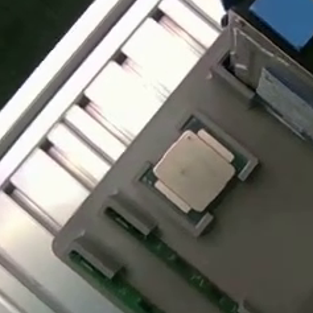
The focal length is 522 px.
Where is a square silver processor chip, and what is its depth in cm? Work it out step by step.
Pixel: (193, 169)
Opposite edges: (165, 152), (217, 195)
Size in the image = sqrt((217 - 165)**2 + (195 - 152)**2) = 67 px
Actual size ~ 4.4 cm
Depth = focal length * actual size / size in the image = 522 * 4.4 / 67 = 34.3 cm
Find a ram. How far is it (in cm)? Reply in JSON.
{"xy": [183, 267], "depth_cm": 33.9}
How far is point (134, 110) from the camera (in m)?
0.362
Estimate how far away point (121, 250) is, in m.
0.352
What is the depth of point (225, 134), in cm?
34.1
